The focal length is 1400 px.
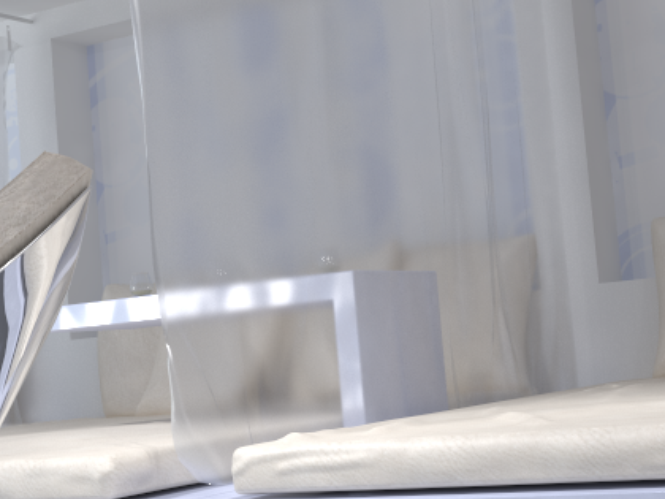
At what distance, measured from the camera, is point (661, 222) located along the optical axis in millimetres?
4192

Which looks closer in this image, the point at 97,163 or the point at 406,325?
the point at 406,325

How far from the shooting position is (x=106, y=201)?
5.70 meters

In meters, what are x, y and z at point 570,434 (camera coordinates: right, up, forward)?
(0.38, -0.30, 2.24)

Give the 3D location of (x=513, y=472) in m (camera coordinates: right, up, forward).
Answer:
(0.30, -0.37, 2.29)

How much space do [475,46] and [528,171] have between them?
445 mm

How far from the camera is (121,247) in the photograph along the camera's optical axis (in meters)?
5.66

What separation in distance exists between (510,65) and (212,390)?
178 cm

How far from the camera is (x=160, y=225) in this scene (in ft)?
9.07

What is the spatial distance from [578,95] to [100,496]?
88.4 inches

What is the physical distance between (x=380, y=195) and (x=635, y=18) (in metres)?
1.51

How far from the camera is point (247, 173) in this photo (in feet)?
9.78

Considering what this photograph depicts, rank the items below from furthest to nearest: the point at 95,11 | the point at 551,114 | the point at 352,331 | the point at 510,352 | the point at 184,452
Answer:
the point at 95,11, the point at 551,114, the point at 510,352, the point at 352,331, the point at 184,452

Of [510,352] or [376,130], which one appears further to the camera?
[510,352]

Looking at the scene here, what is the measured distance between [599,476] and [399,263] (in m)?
1.32

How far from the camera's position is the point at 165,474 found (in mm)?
2870

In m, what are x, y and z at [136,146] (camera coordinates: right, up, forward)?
(-0.77, 0.41, 5.62)

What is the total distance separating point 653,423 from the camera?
2182mm

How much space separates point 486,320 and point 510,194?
452 mm

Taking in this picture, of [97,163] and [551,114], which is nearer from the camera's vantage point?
[551,114]

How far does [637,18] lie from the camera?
177 inches

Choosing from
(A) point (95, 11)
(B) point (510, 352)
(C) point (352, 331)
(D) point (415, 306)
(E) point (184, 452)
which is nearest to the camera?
(E) point (184, 452)

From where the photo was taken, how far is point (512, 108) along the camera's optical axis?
414 centimetres
